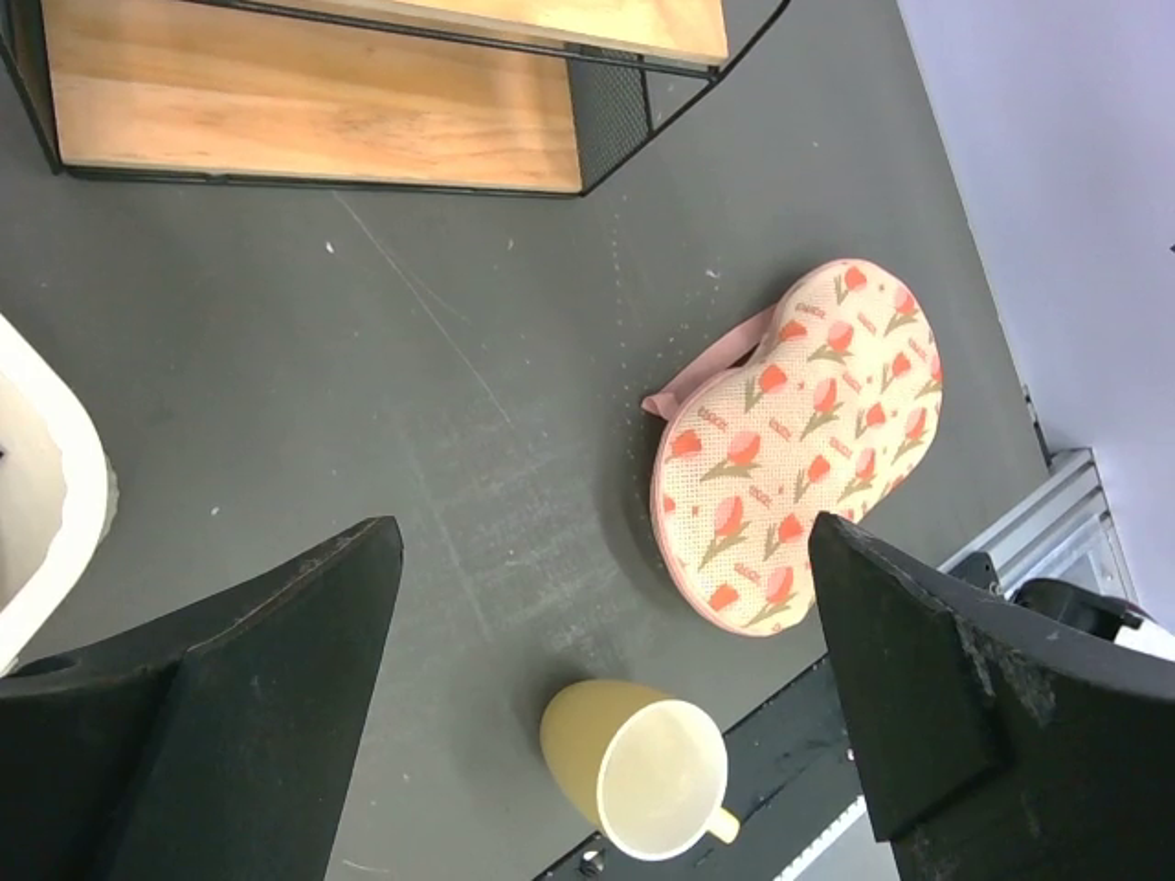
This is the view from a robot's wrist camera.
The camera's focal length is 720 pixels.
Q1. Want the bag at pixel column 781, row 439 farther from the image centre? Push it from which side, left or right?
A1. left

Q2. A card covers exactly one half of the image, right or left. Which half must it be if the bag at pixel column 781, row 439 is hidden?
A2. right

